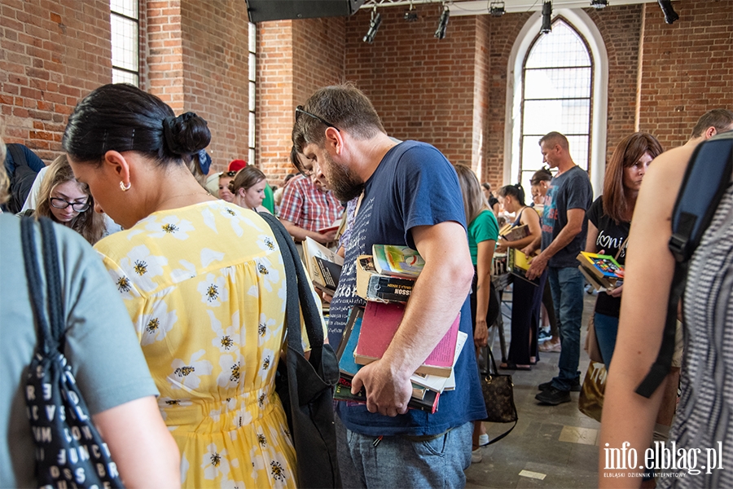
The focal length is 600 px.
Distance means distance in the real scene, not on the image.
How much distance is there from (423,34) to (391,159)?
30.5 feet

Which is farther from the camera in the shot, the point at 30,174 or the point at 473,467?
the point at 30,174

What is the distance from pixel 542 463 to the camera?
3439mm

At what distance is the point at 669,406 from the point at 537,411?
2284 mm

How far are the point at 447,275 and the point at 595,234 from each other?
7.30 feet

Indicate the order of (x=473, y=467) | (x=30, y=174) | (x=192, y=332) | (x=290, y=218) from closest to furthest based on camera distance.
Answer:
1. (x=192, y=332)
2. (x=473, y=467)
3. (x=30, y=174)
4. (x=290, y=218)

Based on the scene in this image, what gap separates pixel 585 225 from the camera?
4719 millimetres

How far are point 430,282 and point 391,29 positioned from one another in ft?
32.0

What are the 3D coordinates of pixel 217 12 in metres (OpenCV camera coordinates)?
(-1.79, -2.80, 7.29)

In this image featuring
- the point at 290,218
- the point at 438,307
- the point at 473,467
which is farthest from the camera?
the point at 290,218

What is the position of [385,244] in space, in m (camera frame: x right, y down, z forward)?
(0.05, 0.00, 1.66)

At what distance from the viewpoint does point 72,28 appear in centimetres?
542

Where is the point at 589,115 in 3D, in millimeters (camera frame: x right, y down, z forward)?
(4522, -2621, 12258)

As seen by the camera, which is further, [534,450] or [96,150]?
[534,450]

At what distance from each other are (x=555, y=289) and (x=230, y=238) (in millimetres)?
4061

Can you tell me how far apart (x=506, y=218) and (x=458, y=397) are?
26.2ft

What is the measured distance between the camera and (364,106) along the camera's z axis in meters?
1.75

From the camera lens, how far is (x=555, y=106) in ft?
41.1

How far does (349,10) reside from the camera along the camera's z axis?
6.25 meters

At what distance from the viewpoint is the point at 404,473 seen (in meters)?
1.58

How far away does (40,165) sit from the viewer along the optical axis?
4.62 m

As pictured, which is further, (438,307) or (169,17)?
(169,17)

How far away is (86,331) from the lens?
2.45ft
